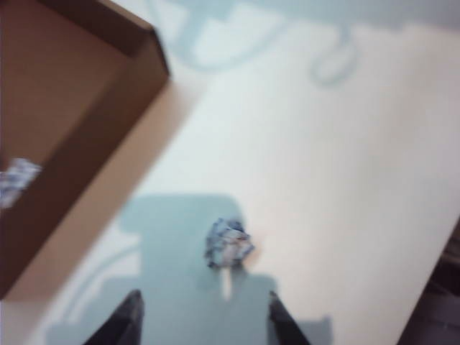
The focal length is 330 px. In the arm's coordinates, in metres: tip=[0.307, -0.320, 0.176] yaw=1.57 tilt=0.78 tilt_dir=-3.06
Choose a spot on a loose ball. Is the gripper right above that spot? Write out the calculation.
Loose ball: pixel (228, 244)
Spot straight below the gripper: (235, 280)
Gap right in the image: about -0.004 m
Gap up in the image: about 0.023 m
Image right, in the arm's axes = (cos(yaw), sin(yaw)) = (cos(1.57), sin(1.57)) = (0.001, 1.000)
Image up, in the arm's axes = (-sin(yaw), cos(yaw)) = (-1.000, 0.001)
Move = gap right * image right + gap up * image up = -0.004 * (0.001, 1.000) + 0.023 * (-1.000, 0.001) = (-0.023, -0.004) m
New position = tip + move = (0.307, -0.320) + (-0.023, -0.004) = (0.284, -0.324) m
Length of the move = sqrt((-0.023)^2 + (-0.004)^2) = 0.023 m
Lined up (within 0.02 m)? 0.023 >= 0.02, so no
